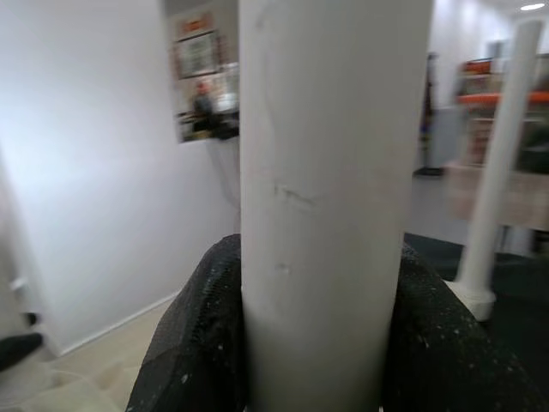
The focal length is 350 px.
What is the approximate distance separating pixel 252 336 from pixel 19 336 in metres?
1.04

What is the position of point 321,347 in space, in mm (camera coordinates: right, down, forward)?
(8, 25, 60)

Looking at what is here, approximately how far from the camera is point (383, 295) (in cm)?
6.0

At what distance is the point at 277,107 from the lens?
0.06 metres

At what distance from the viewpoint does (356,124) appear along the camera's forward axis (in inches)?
2.37

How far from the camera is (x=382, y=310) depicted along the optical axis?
6.1 centimetres

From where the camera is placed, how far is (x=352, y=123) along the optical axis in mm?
60

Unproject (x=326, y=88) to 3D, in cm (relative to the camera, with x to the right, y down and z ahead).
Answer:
(0.9, -2.0, 6.2)

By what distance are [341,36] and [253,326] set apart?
0.180 feet

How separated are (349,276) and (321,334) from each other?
0.45 inches

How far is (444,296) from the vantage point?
0.06 meters

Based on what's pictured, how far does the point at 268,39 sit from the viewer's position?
2.57 inches

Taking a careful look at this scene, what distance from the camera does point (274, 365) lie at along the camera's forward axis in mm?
62

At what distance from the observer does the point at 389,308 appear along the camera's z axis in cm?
6.2

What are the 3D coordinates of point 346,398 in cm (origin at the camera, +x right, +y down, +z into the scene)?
(1.3, 3.5, 6.2)

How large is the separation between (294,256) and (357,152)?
20 millimetres
